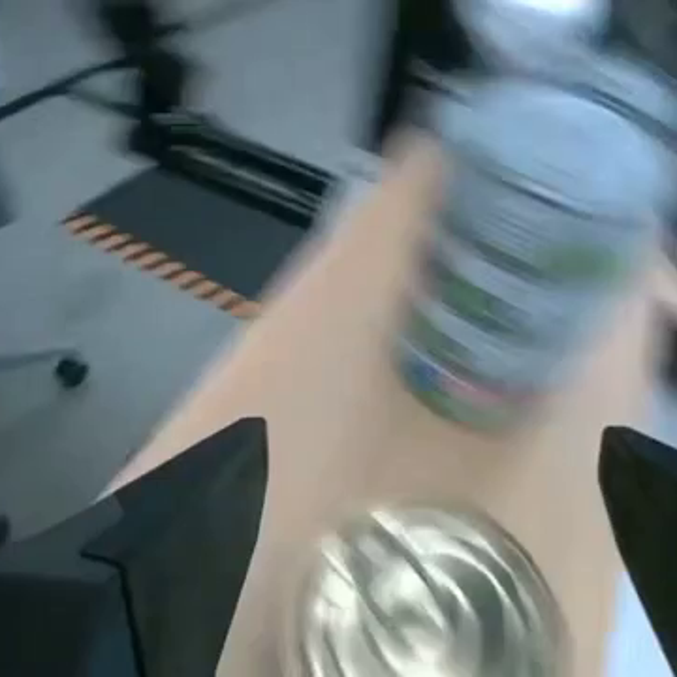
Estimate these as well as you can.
* **the shiny tin lid @ 427,593 distance from fingertips:** 8.9 cm.
